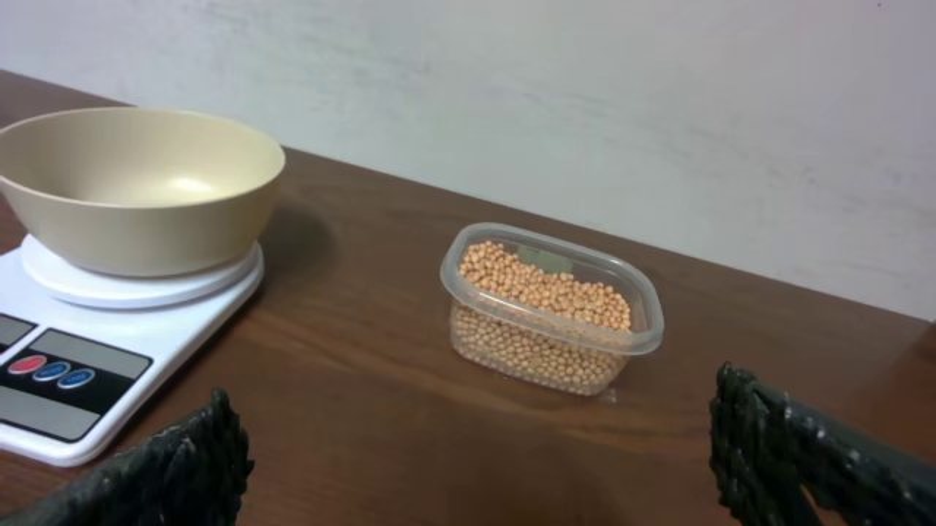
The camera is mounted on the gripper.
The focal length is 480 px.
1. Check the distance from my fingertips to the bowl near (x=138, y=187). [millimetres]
About 387 mm.
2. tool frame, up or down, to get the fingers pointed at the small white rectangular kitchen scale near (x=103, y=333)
Go down.
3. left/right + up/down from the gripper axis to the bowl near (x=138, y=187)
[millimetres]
Shift 258 mm to the left and 30 mm down.
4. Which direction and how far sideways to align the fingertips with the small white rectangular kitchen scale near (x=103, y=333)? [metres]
Close to 0.214 m to the left.
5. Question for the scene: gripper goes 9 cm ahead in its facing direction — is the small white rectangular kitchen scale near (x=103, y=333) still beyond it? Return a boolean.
true
